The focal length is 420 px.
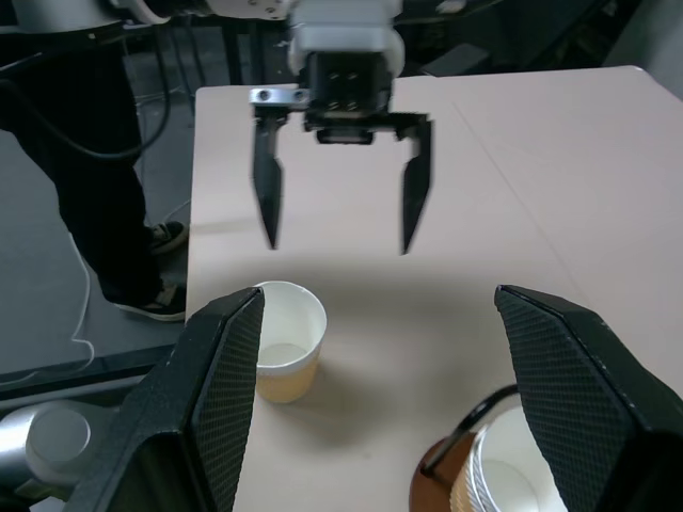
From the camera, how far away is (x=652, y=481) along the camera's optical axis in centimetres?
6.0

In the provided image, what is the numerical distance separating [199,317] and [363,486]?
291mm

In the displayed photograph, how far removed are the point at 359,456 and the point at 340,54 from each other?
28.5cm

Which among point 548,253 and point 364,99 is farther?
point 548,253

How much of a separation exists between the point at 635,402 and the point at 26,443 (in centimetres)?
47.3

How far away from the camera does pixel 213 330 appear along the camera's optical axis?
0.075 m

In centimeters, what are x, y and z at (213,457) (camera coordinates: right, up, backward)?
(-1.9, -3.1, -6.5)

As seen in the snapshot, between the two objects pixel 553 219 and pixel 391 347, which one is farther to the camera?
pixel 553 219

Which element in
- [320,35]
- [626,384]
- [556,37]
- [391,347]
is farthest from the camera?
[556,37]

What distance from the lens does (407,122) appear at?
0.249 meters

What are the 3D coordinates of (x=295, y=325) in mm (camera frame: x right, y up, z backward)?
(-35, -60, -360)

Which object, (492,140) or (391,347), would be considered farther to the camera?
(492,140)

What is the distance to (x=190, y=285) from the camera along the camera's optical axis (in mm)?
426

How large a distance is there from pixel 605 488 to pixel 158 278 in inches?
50.89

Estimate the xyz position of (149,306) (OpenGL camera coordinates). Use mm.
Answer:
(-538, -147, -1214)

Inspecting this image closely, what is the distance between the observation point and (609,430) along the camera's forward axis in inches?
2.44

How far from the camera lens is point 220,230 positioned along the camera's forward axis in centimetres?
47.4

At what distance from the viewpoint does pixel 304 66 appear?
0.679 ft

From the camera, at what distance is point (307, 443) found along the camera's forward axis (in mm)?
334

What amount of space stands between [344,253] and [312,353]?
0.551 ft

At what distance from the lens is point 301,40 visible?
19.4cm

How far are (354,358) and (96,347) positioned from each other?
107.7 cm

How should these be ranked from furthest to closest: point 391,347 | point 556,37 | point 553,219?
point 556,37
point 553,219
point 391,347
